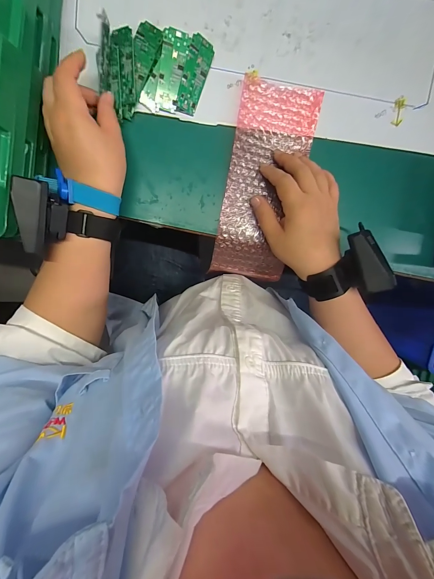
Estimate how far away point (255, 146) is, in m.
0.315
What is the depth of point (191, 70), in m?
0.288
